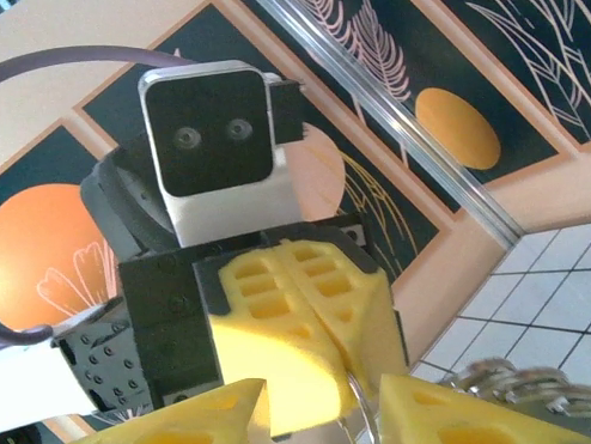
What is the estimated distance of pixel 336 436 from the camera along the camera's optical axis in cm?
80.0

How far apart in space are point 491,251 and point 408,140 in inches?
10.56

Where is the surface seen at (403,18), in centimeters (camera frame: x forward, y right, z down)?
(69.9, 16.2, -30.4)

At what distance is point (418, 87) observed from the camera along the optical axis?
2.623ft

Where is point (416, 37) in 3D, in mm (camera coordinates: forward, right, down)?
(709, 185, -279)

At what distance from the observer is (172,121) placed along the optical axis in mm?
159

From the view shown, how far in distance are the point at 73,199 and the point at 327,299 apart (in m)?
0.781

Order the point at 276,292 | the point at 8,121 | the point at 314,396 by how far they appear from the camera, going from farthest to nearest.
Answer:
1. the point at 8,121
2. the point at 276,292
3. the point at 314,396

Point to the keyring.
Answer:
(555, 394)

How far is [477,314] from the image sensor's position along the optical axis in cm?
75.4

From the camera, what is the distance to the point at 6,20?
0.819 meters

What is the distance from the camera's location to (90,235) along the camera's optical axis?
802 mm

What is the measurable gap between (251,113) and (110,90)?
762 millimetres

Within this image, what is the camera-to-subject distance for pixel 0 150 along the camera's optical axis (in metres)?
0.797

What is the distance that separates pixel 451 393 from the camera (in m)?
0.079

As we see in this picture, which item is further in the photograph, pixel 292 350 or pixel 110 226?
pixel 110 226

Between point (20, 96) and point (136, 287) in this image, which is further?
point (20, 96)

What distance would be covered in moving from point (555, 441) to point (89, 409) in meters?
0.290
